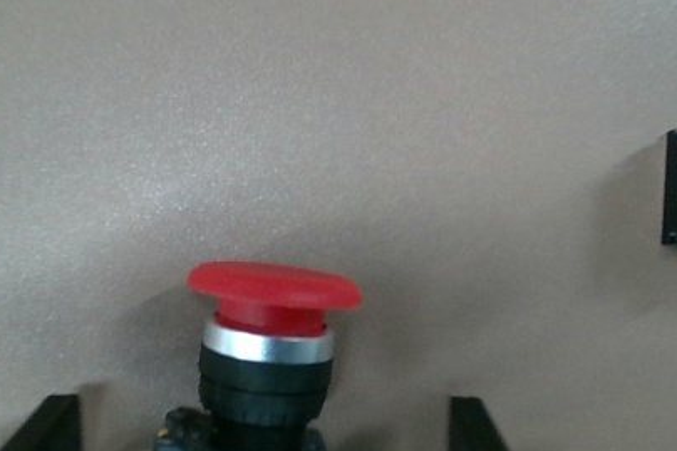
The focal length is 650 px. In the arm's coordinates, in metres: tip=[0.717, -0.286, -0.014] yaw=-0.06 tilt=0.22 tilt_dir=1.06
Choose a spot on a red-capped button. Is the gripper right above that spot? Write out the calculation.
Red-capped button: at (265, 299)
Spot straight below the gripper: (266, 413)
Offset right in the image ≈ -0.001 m
Offset up in the image ≈ 0.032 m
Image right, in the arm's axes = (cos(yaw), sin(yaw)) = (cos(-0.06), sin(-0.06)) = (0.998, -0.060)
Image up, in the arm's axes = (-sin(yaw), cos(yaw)) = (0.060, 0.998)
Move = offset right × image right + offset up × image up = -0.001 × (0.998, -0.060) + 0.032 × (0.060, 0.998) = (0.001, 0.032) m
Goal = tip + move = (0.717, -0.286) + (0.001, 0.032) = (0.718, -0.254) m
Distance to move = √(0.001² + 0.032²) = 0.032 m
Lined up (within 0.02 m)? 0.032 ≥ 0.02, so no
